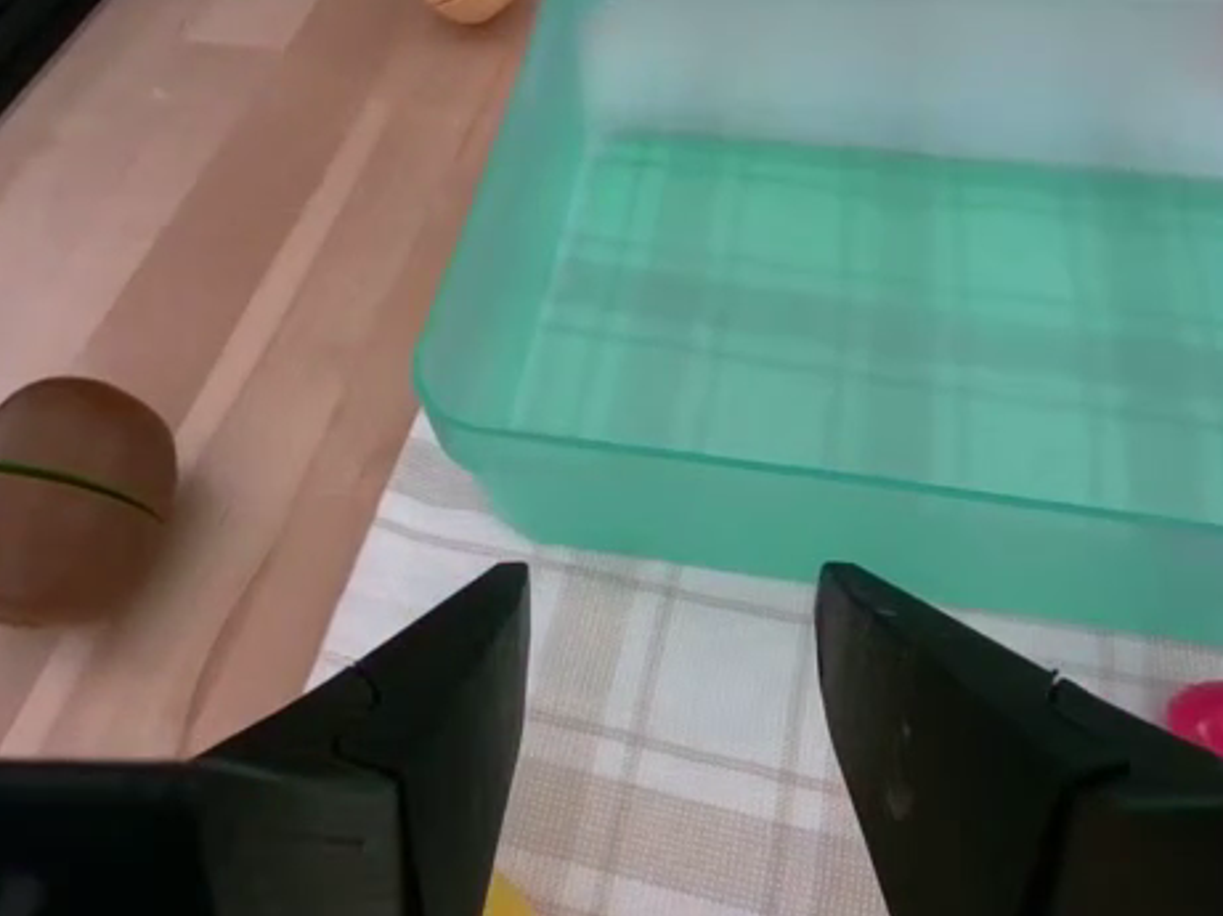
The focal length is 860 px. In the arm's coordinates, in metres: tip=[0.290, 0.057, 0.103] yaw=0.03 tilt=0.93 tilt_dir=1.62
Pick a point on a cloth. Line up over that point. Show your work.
Cloth: pixel (680, 819)
Spot straight below the gripper: (647, 796)
Offset right in the image ≈ 0.008 m
Offset up in the image ≈ -0.004 m
Image right, in the arm's axes = (cos(yaw), sin(yaw)) = (cos(0.03), sin(0.03)) = (1.000, 0.030)
Image up, in the arm's axes = (-sin(yaw), cos(yaw)) = (-0.030, 1.000)
Move = offset right × image right + offset up × image up = 0.008 × (1.000, 0.030) + (-0.004) × (-0.030, 1.000) = (0.008, -0.004) m
Goal = tip + move = (0.290, 0.057) + (0.008, -0.004) = (0.298, 0.053) m
Length of the move = √(0.008² + (-0.004)²) = 0.009 m
Lined up before moving (within 0.02 m)? 0.009 < 0.02, so yes
